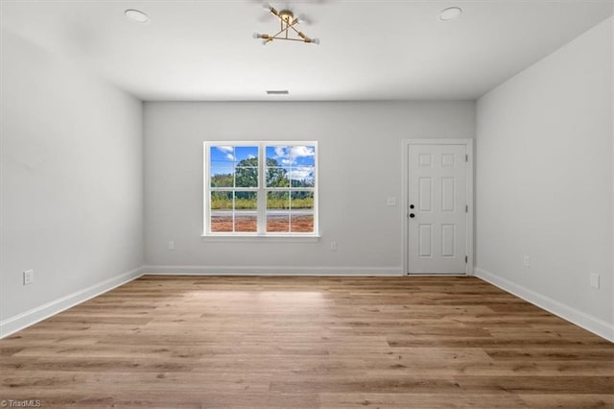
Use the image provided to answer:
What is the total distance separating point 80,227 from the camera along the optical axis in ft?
12.1

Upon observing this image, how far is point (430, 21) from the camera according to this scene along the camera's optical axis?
270 cm

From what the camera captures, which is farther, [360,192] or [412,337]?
[360,192]

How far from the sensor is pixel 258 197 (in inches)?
200

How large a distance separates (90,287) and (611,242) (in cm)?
533

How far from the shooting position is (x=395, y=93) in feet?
15.0

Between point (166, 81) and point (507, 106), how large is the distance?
14.4ft

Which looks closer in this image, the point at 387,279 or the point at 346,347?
the point at 346,347

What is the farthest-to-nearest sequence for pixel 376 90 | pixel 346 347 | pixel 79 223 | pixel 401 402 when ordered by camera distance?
pixel 376 90 > pixel 79 223 > pixel 346 347 > pixel 401 402

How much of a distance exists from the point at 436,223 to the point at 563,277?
74.3 inches

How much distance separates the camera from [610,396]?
6.25ft

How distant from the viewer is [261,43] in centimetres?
310

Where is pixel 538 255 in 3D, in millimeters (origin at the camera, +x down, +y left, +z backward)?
(569, -2570, -3547)

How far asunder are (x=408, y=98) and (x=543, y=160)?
6.62 feet

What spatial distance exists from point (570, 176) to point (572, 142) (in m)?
0.32

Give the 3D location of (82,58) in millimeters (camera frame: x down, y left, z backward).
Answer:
(-1566, 2398, -3424)

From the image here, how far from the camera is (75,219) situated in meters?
3.62

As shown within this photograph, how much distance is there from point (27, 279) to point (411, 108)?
5.13m

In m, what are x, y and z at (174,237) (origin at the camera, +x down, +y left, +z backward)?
(0.52, 2.07, -4.98)

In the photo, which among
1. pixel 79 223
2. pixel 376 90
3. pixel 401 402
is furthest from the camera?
pixel 376 90

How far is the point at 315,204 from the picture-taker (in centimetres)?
505

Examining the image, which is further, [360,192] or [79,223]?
[360,192]

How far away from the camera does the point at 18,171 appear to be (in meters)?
2.92
